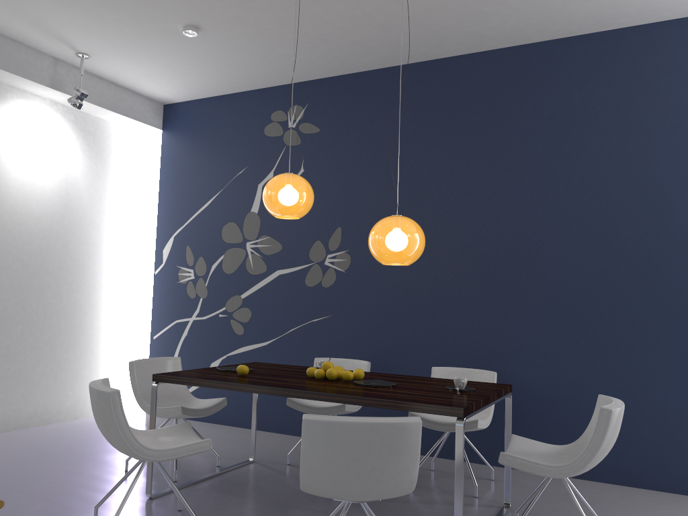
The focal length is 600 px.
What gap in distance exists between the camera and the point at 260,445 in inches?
208

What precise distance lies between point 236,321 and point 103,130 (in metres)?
2.57

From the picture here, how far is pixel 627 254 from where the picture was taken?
4514 mm

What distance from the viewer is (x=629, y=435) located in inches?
173

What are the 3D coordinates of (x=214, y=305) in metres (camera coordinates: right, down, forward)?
(-1.36, 0.50, 6.28)

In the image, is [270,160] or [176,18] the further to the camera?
[270,160]

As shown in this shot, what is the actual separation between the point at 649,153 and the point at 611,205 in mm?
468

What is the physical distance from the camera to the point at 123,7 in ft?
15.1

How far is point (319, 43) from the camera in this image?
202 inches

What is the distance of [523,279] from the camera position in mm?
4851

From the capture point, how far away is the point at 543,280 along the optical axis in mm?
4778

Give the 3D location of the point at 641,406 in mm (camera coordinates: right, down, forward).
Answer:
(2189, 1096, 4386)

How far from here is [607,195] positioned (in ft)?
15.1

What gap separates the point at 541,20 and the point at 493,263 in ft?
6.34

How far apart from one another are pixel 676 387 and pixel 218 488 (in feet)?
10.9

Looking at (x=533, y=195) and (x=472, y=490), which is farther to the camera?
(x=533, y=195)

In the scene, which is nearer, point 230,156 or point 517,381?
point 517,381

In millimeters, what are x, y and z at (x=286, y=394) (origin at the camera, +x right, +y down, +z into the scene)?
(-324, 768, 3361)

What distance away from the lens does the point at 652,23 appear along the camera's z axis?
4.57 meters

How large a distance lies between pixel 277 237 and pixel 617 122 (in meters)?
3.22

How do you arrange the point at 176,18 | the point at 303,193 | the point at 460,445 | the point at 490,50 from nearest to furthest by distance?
1. the point at 460,445
2. the point at 303,193
3. the point at 176,18
4. the point at 490,50

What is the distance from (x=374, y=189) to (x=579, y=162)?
1784 mm

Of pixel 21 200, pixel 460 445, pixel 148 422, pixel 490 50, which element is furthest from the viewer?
pixel 148 422
